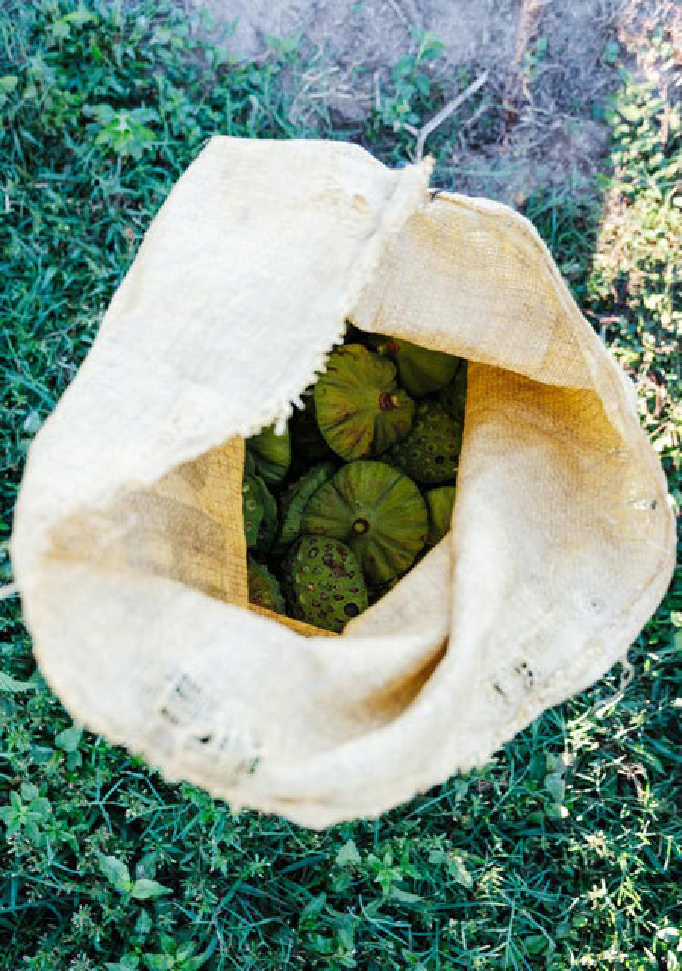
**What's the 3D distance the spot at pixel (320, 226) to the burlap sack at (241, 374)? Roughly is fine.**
124 mm.

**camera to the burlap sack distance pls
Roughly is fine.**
898 mm.

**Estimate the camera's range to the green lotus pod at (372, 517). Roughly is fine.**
1129 mm.

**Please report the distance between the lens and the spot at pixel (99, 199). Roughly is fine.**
1296 mm.

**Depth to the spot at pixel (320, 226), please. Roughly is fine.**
942 mm.

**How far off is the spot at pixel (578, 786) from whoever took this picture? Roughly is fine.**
1268 mm.

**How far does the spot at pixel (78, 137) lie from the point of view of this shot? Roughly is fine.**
1296 mm.

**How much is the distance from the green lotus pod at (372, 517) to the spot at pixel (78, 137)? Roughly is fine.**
474 mm.

